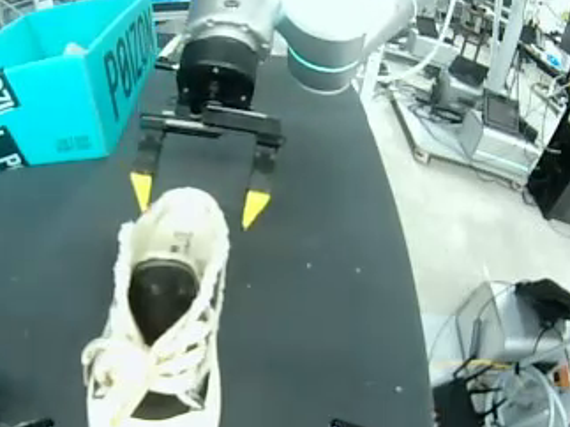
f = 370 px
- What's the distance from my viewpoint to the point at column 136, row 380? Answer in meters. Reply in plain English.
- The camera sees the point at column 136, row 380 at a depth of 0.188 meters.
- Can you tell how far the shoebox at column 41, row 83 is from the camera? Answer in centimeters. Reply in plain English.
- In camera coordinates, the shoebox at column 41, row 83 has a depth of 35.8 centimeters.
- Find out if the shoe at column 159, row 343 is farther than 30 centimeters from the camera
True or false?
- False.
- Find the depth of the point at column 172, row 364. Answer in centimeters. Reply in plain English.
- The depth of the point at column 172, row 364 is 20.2 centimeters.
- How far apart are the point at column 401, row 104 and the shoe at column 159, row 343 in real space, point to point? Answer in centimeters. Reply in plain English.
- The shoe at column 159, row 343 lies at a distance from the point at column 401, row 104 of about 226.6 centimeters.
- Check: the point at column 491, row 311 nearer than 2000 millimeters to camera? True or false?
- True.
